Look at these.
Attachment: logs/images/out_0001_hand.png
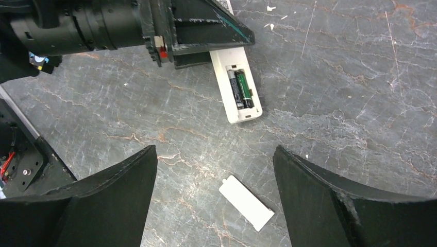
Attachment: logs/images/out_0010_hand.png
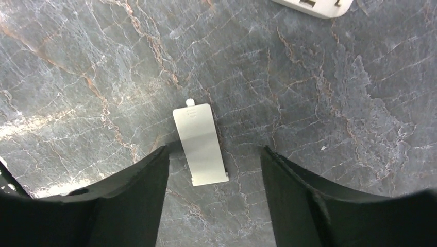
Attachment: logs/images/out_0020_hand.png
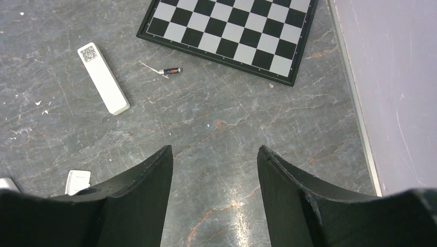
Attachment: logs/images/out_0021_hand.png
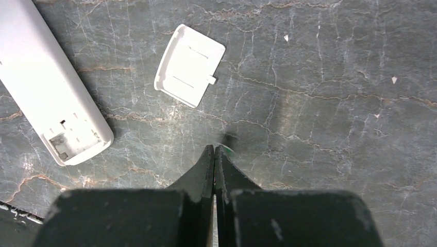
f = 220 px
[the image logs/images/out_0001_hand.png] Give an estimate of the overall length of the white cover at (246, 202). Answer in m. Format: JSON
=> {"estimate_m": 0.063}
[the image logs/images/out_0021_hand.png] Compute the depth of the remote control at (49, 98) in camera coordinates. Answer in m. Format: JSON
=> {"estimate_m": 0.167}
